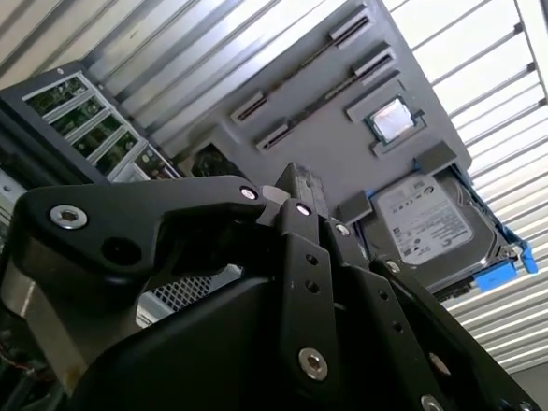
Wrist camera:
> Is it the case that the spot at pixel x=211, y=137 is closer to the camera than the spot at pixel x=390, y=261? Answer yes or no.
No.
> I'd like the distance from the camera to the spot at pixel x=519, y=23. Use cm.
About 31.0cm.
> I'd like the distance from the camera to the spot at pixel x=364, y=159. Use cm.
About 37.4cm.
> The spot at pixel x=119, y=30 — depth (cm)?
About 32.1cm.
